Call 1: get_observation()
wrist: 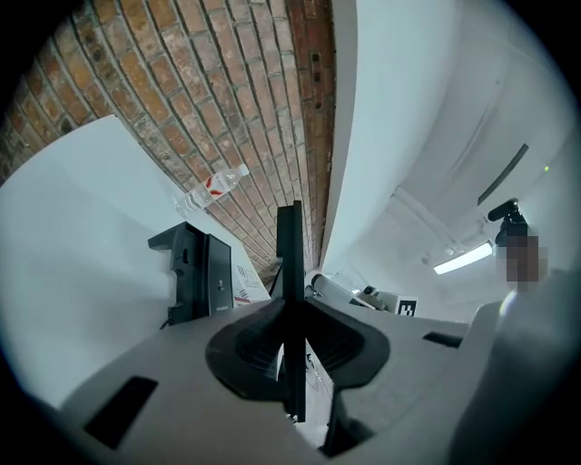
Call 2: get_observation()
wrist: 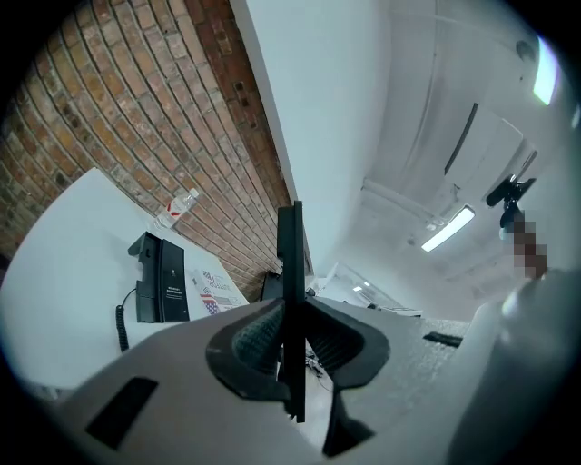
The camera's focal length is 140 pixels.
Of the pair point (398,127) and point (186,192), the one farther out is point (398,127).
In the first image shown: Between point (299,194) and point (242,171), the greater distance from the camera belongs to point (299,194).
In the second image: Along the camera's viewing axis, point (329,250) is 269.0 centimeters out.
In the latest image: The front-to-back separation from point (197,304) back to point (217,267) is 39.6 centimeters.
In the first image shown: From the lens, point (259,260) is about 116.4 centimeters away.
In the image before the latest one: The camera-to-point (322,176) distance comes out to 82.4 centimeters.
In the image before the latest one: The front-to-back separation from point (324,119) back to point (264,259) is 71.0 centimeters.
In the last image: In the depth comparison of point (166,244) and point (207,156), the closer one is point (166,244).
